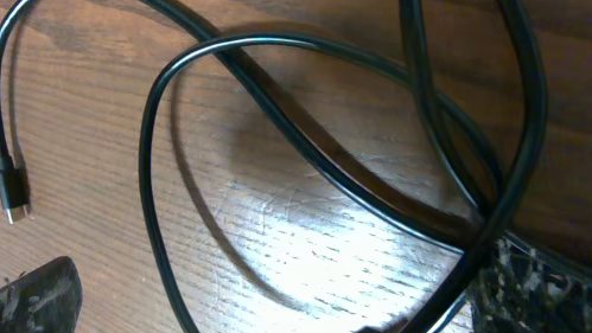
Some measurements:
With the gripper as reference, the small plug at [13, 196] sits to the left.
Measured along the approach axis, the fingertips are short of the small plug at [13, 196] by 8.3 centimeters.
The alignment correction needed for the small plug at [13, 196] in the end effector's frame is 11.7 centimeters to the left and 2.2 centimeters down.
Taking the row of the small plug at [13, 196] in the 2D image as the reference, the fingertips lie below it.
